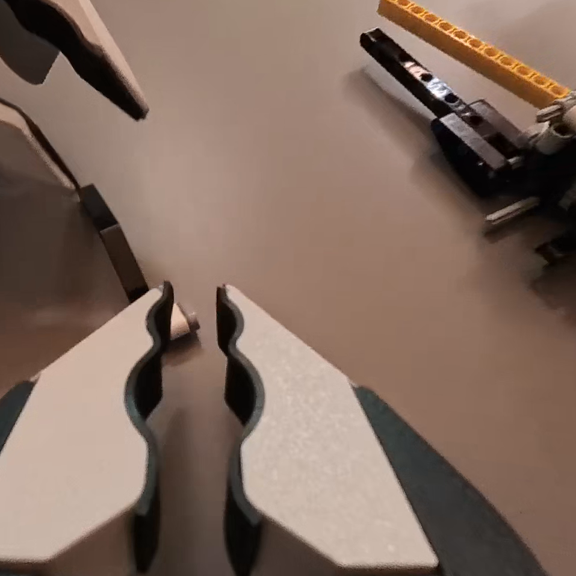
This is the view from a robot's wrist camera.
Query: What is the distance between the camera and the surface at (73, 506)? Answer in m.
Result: 0.063 m.
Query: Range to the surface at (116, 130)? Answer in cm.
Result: 23.1 cm.
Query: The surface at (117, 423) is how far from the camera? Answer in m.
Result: 0.078 m.
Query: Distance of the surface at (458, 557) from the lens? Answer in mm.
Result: 67 mm.
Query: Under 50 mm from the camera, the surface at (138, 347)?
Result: No.
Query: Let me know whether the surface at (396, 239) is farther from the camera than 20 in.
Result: No.
